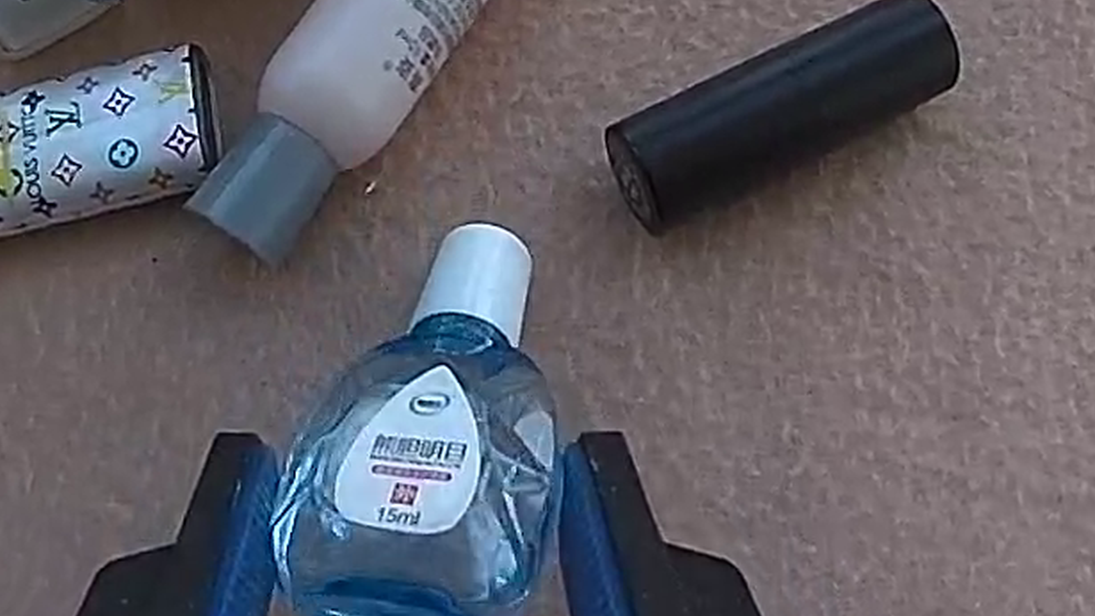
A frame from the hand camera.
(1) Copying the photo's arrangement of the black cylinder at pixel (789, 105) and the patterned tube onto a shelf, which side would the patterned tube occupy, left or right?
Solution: left
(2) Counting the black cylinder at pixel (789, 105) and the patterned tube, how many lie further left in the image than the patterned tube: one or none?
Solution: none
